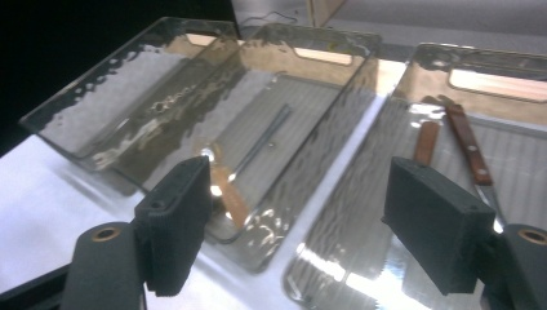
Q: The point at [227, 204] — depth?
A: 11.0 in
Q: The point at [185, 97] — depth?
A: 11.8 in
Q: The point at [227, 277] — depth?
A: 9.7 in
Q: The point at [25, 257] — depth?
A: 12.1 in
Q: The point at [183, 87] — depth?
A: 13.7 in
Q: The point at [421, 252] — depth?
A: 3.2 in
